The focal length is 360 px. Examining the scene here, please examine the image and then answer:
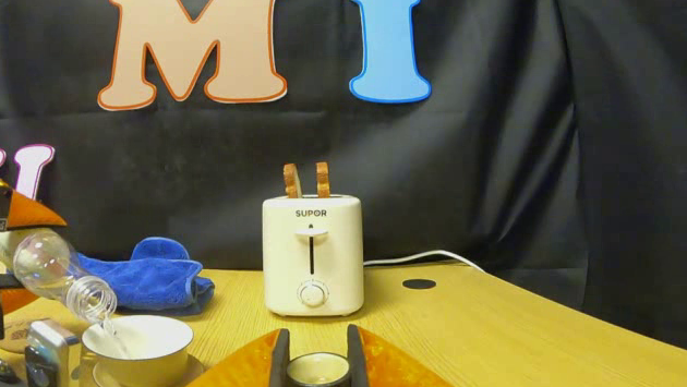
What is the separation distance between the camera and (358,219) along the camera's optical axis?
0.431m

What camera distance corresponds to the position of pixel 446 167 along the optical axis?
67.3 cm

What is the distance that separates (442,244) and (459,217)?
2.88 inches

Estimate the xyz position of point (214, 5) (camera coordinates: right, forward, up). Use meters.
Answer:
(-0.246, 0.554, 0.411)

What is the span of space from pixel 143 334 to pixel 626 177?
837mm

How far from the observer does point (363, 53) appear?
63.5cm

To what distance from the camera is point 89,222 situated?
609 millimetres

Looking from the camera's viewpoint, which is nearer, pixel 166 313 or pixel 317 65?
pixel 166 313

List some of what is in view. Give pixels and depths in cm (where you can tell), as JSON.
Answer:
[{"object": "wooden table", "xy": [552, 369], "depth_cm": 24.3}, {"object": "blue cloth", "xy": [154, 276], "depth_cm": 42.7}, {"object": "bottle", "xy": [56, 267]}, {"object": "small round teacup lid", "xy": [317, 370], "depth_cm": 12.5}, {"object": "white toaster", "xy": [312, 254], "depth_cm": 41.6}]

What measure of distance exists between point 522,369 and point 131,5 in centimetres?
87.8

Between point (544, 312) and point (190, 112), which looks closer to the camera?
point (544, 312)

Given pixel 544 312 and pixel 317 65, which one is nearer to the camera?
pixel 544 312

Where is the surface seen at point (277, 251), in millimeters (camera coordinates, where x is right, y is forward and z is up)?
(-81, 424, -82)

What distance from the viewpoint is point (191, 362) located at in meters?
0.252

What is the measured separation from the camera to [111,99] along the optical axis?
1.765 feet

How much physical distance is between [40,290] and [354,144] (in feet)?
1.899

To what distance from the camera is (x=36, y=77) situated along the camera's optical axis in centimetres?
52.8

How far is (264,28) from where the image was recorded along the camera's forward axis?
58.5cm
